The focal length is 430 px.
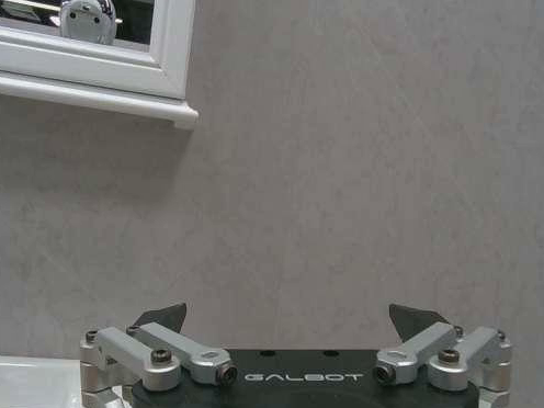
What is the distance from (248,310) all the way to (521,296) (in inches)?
19.71

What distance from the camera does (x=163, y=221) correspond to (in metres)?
0.636

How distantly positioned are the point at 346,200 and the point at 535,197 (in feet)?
1.174

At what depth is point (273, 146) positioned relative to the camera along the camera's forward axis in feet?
2.174

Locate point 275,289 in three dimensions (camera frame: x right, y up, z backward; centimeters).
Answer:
(0.6, -13.6, -68.0)

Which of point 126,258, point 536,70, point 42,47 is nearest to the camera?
point 42,47

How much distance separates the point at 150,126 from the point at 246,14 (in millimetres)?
220

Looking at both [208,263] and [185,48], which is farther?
[208,263]

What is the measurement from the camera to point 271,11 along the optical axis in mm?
648

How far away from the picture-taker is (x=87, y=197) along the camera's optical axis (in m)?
0.612

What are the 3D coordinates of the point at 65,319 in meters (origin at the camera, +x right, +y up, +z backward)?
(-0.304, -0.170, -0.617)

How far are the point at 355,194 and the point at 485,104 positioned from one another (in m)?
0.275

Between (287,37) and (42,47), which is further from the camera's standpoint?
(287,37)

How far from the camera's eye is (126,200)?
24.55 inches

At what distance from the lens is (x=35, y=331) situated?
60.9cm

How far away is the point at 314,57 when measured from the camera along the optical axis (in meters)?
0.666

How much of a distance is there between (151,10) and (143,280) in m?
0.374

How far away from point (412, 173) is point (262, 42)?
321 mm

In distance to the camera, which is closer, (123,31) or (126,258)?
(123,31)

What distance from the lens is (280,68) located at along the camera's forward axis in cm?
65.6

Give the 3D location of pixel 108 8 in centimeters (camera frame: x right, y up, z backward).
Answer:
(-20.6, 24.6, -53.6)

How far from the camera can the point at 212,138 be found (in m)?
0.643

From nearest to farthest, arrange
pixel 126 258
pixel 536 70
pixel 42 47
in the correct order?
pixel 42 47 → pixel 126 258 → pixel 536 70
